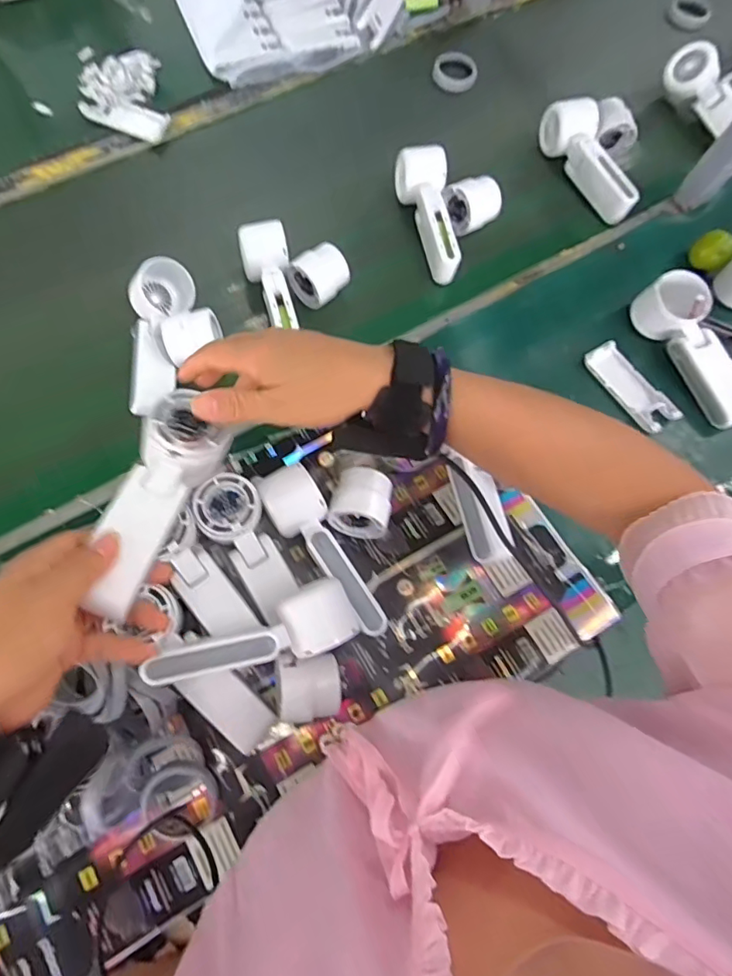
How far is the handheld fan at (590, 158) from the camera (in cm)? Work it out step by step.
Edge pixels: (558, 100), (614, 225)
Real size ≈ 16.9 cm
Size in pixels = √((614 - 558)² + (225 - 100)²) = 137 px
Focal length ≈ 530 px
Depth = focal length · real size / size in pixels = 530 · 16.9 / 137 = 65.4 cm
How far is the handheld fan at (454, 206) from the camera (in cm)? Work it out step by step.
Edge pixels: (440, 145), (440, 286)
Real size ≈ 16.4 cm
Size in pixels = 286 - 145 = 141 px
Depth = focal length · real size / size in pixels = 530 · 16.4 / 141 = 61.6 cm
